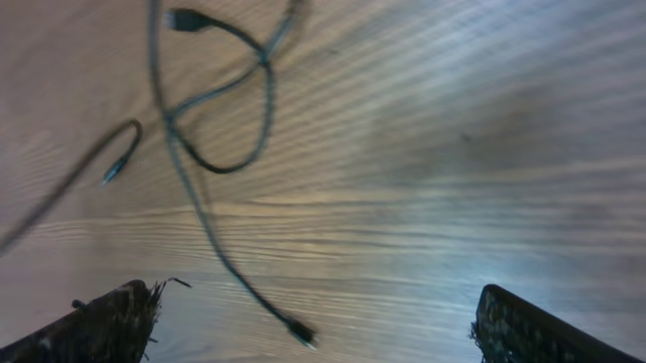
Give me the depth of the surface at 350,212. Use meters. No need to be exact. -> Estimated at 0.24 m.
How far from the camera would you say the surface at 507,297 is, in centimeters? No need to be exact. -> 8 cm from the camera.
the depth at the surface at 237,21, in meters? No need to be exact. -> Roughly 0.24 m from the viewpoint.
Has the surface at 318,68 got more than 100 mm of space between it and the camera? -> Yes.
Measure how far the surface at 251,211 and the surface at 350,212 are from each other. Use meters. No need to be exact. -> Somewhere around 0.09 m.
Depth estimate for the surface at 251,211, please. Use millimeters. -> Roughly 283 mm.
